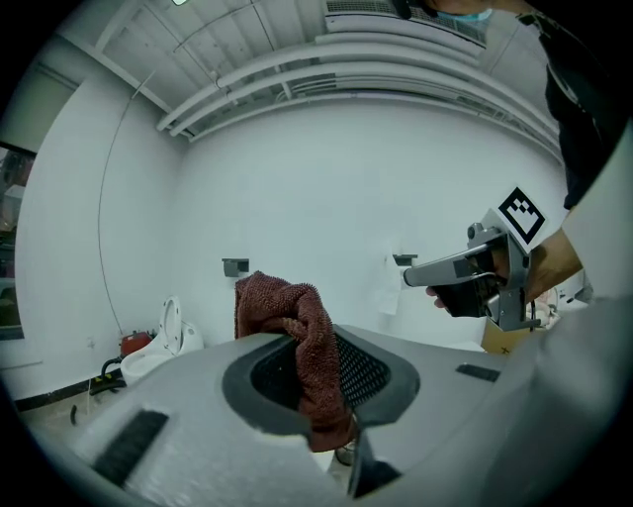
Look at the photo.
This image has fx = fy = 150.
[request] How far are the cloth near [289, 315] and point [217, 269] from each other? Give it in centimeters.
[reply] 131.3 centimeters
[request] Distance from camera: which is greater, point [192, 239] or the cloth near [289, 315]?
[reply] point [192, 239]
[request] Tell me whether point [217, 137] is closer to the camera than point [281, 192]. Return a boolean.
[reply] false
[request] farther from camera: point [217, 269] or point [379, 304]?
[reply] point [217, 269]
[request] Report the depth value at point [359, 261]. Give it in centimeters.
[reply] 92.8 centimeters
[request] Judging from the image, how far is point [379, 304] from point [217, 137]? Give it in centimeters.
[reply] 222.7 centimeters
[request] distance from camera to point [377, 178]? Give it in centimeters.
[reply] 92.7 centimeters
